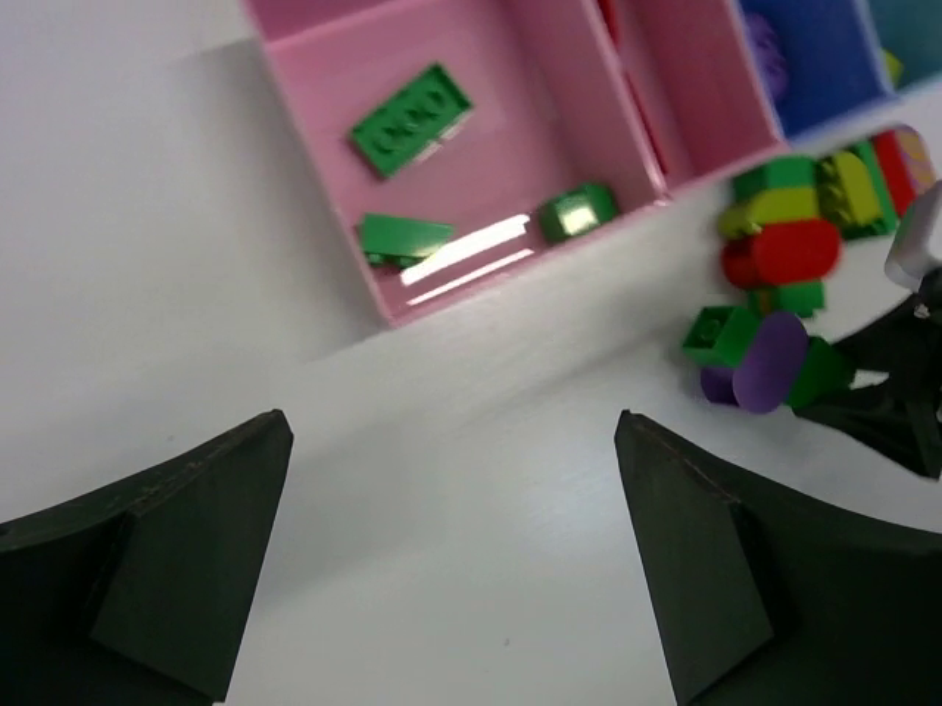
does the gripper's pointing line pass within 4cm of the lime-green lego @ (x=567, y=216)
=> No.
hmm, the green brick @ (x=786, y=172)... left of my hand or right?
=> Right, judging by the image.
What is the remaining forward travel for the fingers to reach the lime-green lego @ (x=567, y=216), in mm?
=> 174mm along the approach axis.
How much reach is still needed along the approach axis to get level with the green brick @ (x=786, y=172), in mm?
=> 221mm in the pointing direction.
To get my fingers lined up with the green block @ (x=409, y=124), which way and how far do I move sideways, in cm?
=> From here, 2.8cm to the left.
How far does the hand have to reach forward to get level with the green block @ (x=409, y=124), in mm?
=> 214mm.
